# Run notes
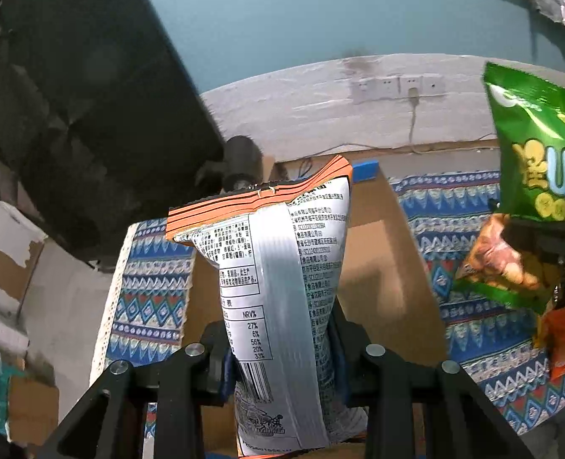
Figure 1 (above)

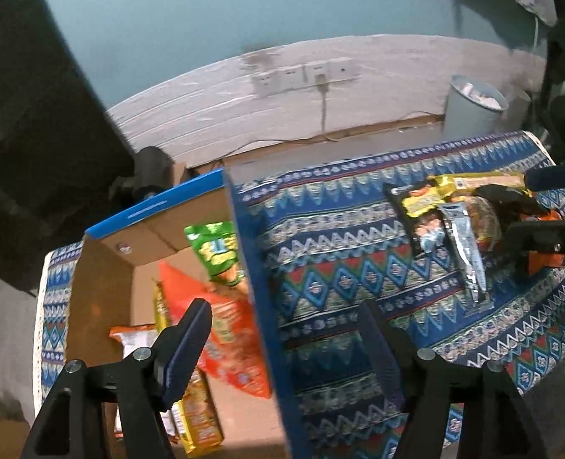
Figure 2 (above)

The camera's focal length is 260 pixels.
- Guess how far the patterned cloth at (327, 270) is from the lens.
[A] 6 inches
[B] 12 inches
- B
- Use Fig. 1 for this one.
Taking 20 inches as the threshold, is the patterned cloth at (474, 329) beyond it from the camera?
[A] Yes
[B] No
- B
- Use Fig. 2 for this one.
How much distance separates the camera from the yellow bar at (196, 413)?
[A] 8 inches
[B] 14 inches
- A
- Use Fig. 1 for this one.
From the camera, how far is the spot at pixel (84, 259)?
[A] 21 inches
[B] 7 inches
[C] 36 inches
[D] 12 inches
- C
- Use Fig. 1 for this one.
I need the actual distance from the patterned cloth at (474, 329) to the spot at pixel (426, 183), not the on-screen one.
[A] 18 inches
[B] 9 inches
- B
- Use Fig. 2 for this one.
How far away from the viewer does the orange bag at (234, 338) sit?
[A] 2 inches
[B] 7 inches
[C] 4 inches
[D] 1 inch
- B
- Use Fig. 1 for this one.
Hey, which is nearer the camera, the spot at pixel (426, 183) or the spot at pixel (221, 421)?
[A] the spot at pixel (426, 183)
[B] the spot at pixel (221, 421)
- B
